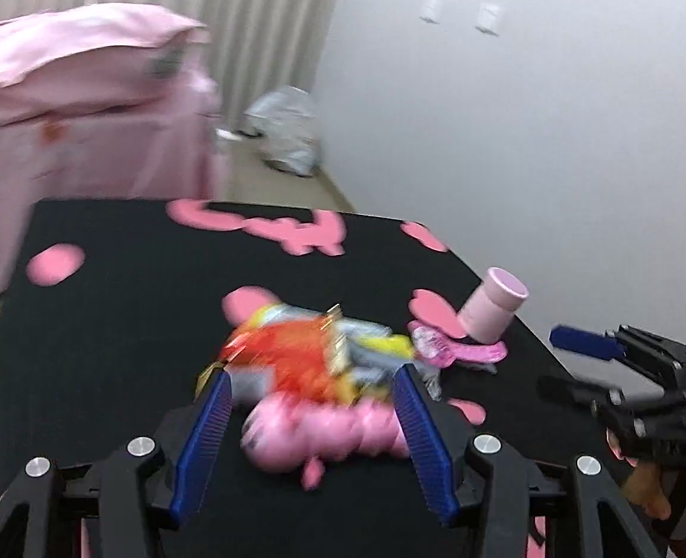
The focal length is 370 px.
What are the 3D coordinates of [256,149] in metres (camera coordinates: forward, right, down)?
(1.981, -0.487, -0.753)

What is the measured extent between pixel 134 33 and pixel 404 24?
4.036 feet

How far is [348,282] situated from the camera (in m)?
0.357

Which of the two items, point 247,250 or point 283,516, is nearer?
point 283,516

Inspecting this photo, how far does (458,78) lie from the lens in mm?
958

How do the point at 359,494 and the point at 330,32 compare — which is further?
the point at 330,32

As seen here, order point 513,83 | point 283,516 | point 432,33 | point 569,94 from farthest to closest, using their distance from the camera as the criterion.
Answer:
point 432,33 > point 513,83 > point 569,94 > point 283,516

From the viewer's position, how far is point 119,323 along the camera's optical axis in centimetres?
21.0

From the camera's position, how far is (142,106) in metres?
0.343

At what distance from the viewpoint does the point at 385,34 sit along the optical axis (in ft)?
4.170

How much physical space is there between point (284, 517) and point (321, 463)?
41mm

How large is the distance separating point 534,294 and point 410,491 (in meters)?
0.736

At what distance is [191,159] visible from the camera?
0.426 m

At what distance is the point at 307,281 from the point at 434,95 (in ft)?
3.306

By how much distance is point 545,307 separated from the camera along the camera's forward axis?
76.3 cm

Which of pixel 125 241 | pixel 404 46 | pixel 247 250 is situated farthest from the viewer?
pixel 404 46

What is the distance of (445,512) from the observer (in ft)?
0.215

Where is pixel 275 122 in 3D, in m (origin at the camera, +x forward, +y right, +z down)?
(1.656, -0.319, -0.768)

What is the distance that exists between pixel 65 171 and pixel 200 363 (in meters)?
0.314

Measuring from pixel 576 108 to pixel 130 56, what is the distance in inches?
32.97

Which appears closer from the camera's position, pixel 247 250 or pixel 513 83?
pixel 247 250

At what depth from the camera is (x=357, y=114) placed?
1522mm

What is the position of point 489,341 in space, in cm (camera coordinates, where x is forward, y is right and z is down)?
(36.4, 15.7, 6.5)
